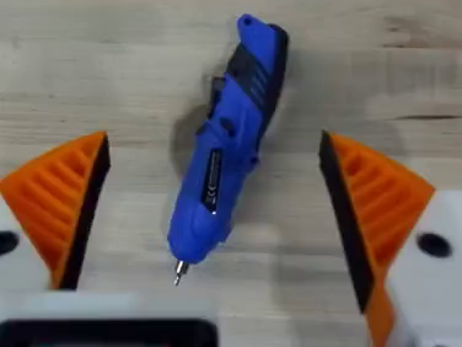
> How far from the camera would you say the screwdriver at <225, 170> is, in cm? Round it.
35
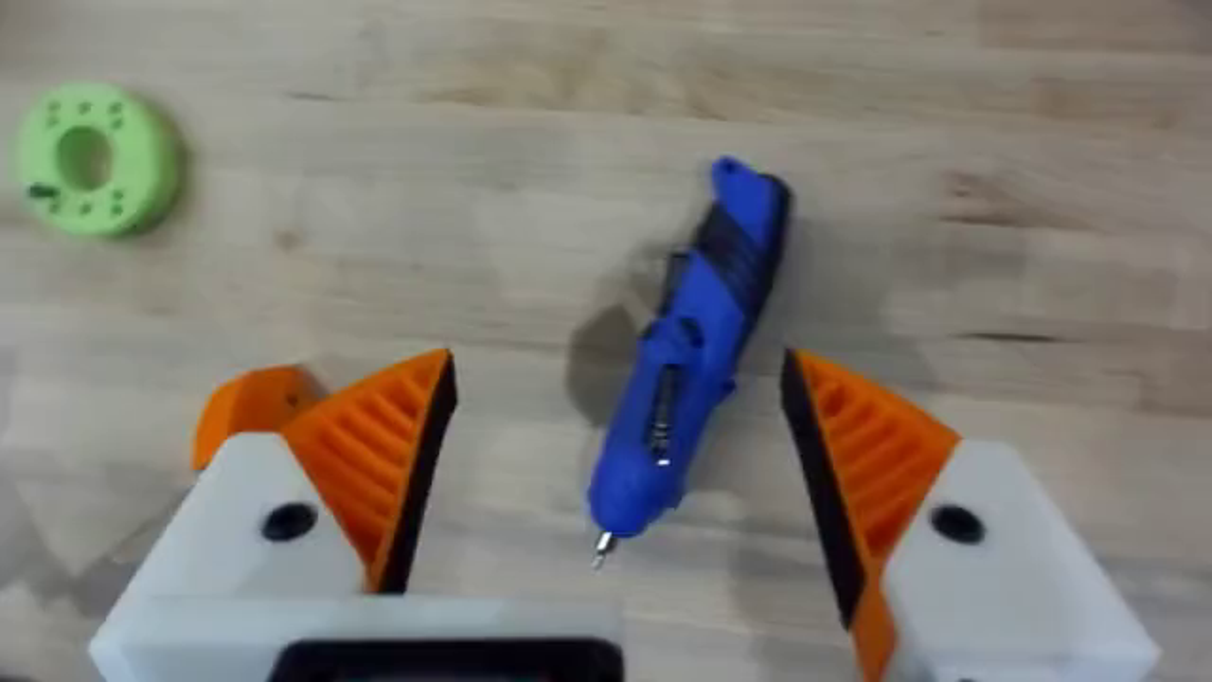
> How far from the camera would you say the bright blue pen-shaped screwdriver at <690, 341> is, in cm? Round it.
35
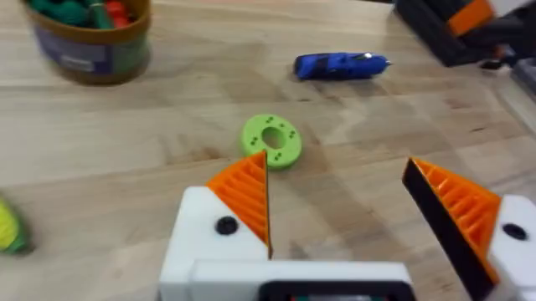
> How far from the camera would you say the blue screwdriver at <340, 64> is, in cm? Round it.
55
